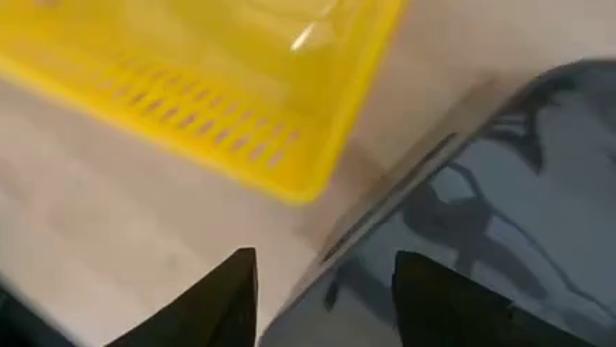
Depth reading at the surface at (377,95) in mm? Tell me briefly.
I'd say 188 mm.
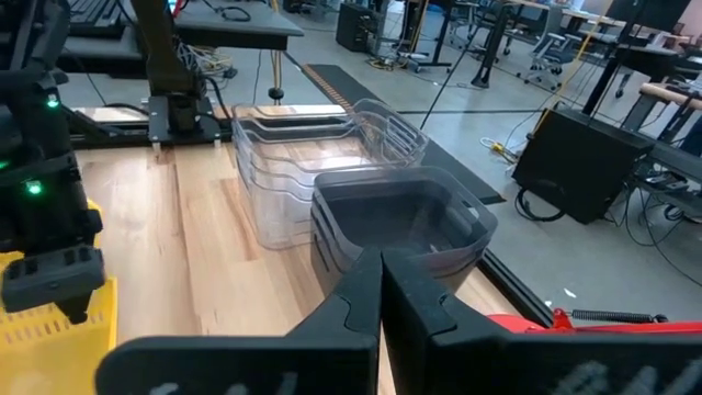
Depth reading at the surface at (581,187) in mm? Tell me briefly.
I'd say 2145 mm.
